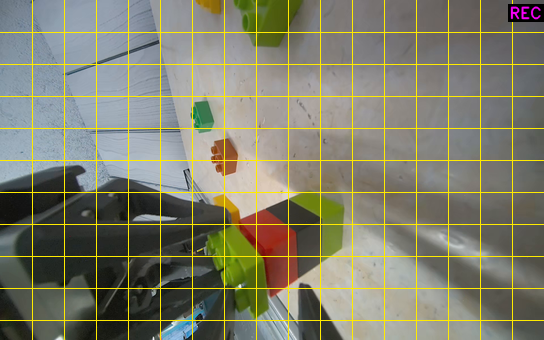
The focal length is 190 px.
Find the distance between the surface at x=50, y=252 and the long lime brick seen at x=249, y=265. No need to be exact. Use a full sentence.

The distance separating the surface at x=50, y=252 and the long lime brick seen at x=249, y=265 is roughly 7 centimetres.

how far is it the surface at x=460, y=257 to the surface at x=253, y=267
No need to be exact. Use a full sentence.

The surface at x=253, y=267 lies at a distance from the surface at x=460, y=257 of about 8 centimetres.

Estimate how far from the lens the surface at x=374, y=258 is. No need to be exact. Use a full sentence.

Looking through the camera, the surface at x=374, y=258 is about 10 centimetres away.

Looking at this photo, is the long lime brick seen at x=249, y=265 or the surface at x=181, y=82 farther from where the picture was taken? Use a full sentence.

Comparing the long lime brick seen at x=249, y=265 with the surface at x=181, y=82, the object at greater depth is the surface at x=181, y=82.

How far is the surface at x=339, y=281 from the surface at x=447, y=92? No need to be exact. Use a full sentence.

In the real scene, the surface at x=339, y=281 and the surface at x=447, y=92 are separated by 12 centimetres, point to point.

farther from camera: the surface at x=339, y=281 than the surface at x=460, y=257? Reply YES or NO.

YES

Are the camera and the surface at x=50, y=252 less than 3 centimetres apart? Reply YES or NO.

NO

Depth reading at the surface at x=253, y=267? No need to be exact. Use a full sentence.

The distance between the lens and the surface at x=253, y=267 is 8 centimetres.

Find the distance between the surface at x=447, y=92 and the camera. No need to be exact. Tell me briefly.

The surface at x=447, y=92 is at a depth of 6 centimetres.

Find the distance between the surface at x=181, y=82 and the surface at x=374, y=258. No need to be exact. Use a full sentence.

A string stretched from the surface at x=181, y=82 to the surface at x=374, y=258 would measure 40 centimetres.

